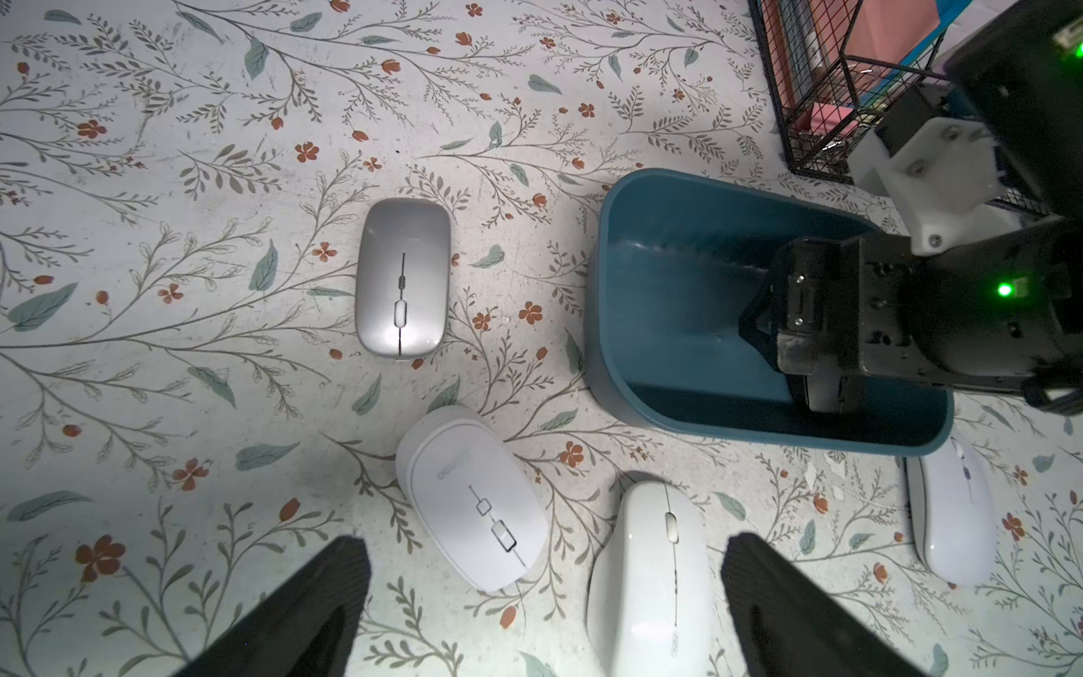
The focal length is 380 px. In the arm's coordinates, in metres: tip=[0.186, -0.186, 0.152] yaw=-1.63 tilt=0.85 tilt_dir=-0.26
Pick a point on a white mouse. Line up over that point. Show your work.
White mouse: at (464, 483)
Where the gripper would land: (492, 520)
Error right in the image ~ -0.016 m
Error up in the image ~ 0.017 m
Image right, in the arm's axes = (cos(yaw), sin(yaw)) = (cos(-1.63), sin(-1.63)) = (-0.059, -0.998)
Image up, in the arm's axes = (-sin(yaw), cos(yaw)) = (0.998, -0.059)
Move = error right * image right + error up * image up = -0.016 * (-0.059, -0.998) + 0.017 * (0.998, -0.059) = (0.018, 0.015) m
Target = tip + move = (0.186, -0.186) + (0.018, 0.015) = (0.204, -0.171) m
Length of the move = sqrt(0.018**2 + 0.015**2) = 0.023 m
Lined up before moving (within 0.02 m)? 0.023 >= 0.02, so no
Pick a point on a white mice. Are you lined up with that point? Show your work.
White mice: at (648, 602)
Where the gripper would land: (492, 520)
Error right in the image ~ 0.083 m
Error up in the image ~ -0.038 m
Image right, in the arm's axes = (cos(yaw), sin(yaw)) = (cos(-1.63), sin(-1.63)) = (-0.059, -0.998)
Image up, in the arm's axes = (-sin(yaw), cos(yaw)) = (0.998, -0.059)
Move = error right * image right + error up * image up = 0.083 * (-0.059, -0.998) + (-0.038) * (0.998, -0.059) = (-0.043, -0.081) m
Target = tip + move = (0.186, -0.186) + (-0.043, -0.081) = (0.143, -0.267) m
Length of the move = sqrt((-0.043)**2 + (-0.081)**2) = 0.092 m
Lined up (within 0.02 m)? 0.092 >= 0.02, so no
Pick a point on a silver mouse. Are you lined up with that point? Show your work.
Silver mouse: at (404, 262)
Where the gripper would land: (492, 520)
Error right in the image ~ -0.061 m
Error up in the image ~ 0.140 m
Image right, in the arm's axes = (cos(yaw), sin(yaw)) = (cos(-1.63), sin(-1.63)) = (-0.059, -0.998)
Image up, in the arm's axes = (-sin(yaw), cos(yaw)) = (0.998, -0.059)
Move = error right * image right + error up * image up = -0.061 * (-0.059, -0.998) + 0.140 * (0.998, -0.059) = (0.143, 0.053) m
Target = tip + move = (0.186, -0.186) + (0.143, 0.053) = (0.329, -0.133) m
Length of the move = sqrt(0.143**2 + 0.053**2) = 0.153 m
Lined up (within 0.02 m)? 0.153 >= 0.02, so no
